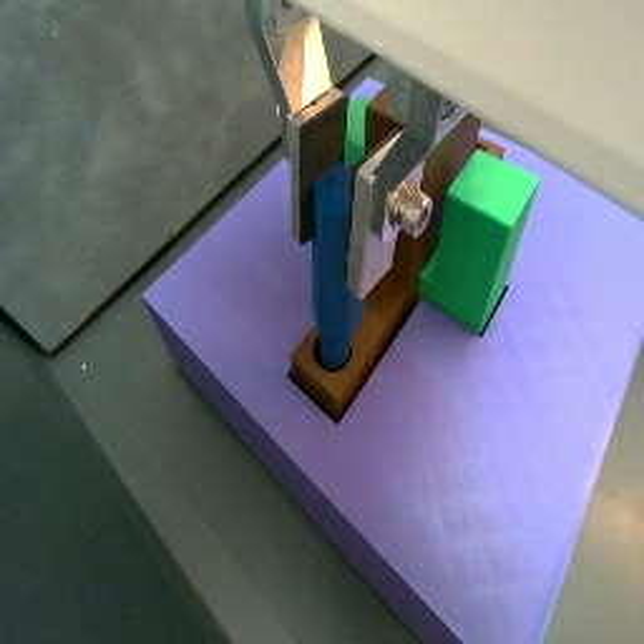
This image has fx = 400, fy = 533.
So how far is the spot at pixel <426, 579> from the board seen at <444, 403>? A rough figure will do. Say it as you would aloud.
Six centimetres.

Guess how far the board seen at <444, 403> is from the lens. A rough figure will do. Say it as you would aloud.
Nineteen centimetres.

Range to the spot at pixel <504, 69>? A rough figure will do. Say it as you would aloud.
Six centimetres.

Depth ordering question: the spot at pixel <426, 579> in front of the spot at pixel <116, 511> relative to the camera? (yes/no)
Yes.

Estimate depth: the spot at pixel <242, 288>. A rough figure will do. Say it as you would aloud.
Twenty-three centimetres.

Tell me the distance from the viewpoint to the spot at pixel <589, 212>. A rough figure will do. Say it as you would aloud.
Twenty-four centimetres.

